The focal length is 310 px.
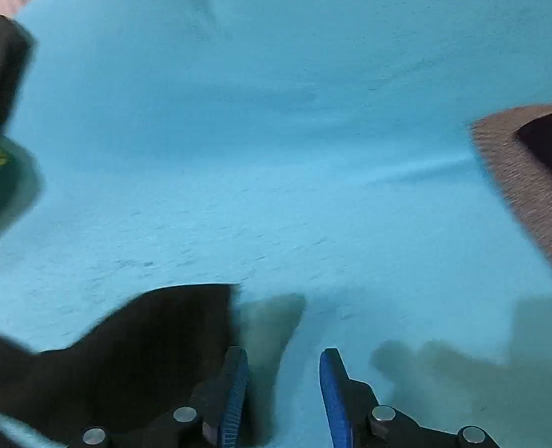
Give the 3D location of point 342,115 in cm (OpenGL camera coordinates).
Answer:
(9.4, 16.0, -42.1)

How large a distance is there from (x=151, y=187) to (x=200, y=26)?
259 mm

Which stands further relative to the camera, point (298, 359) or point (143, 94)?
point (143, 94)

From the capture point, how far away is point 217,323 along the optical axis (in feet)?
0.72

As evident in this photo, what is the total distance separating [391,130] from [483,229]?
0.668ft

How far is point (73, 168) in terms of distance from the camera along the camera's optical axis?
1.704 ft

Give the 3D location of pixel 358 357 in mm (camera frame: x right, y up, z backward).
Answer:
(58, -92, -195)

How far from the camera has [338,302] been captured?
0.775 feet

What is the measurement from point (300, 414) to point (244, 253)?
164mm

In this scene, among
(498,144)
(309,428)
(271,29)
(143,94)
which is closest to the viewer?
(309,428)

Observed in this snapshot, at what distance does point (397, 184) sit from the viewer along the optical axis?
14.31 inches

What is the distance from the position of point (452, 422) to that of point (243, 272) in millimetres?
211

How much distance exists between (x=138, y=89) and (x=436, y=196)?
469mm

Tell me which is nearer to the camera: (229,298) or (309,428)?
(309,428)

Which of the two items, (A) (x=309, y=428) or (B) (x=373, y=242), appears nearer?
(A) (x=309, y=428)

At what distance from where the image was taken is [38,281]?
30.3 cm

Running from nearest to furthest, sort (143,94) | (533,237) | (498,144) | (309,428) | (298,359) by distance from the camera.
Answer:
(309,428)
(298,359)
(533,237)
(498,144)
(143,94)

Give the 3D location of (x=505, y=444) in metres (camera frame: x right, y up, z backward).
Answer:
(0.154, -0.136, -0.119)

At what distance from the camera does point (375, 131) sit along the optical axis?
1.385 feet

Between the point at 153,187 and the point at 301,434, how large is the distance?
15.35 inches

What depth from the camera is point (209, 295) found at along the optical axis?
0.791ft

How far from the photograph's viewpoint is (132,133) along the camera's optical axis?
47.4 centimetres

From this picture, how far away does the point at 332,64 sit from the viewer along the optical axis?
0.39 metres
